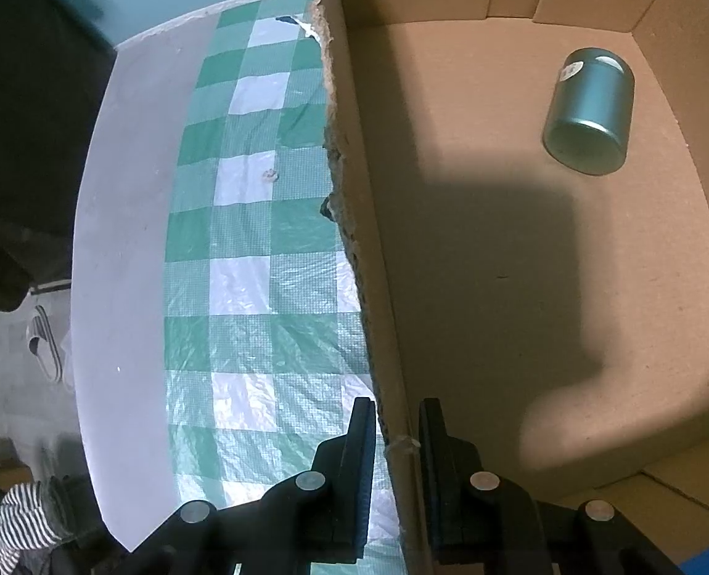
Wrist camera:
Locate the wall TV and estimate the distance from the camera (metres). no wall TV in view
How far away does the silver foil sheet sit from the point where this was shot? not in this picture
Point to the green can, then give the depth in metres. (590, 111), 0.140 m
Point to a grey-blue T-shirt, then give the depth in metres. no grey-blue T-shirt in this image
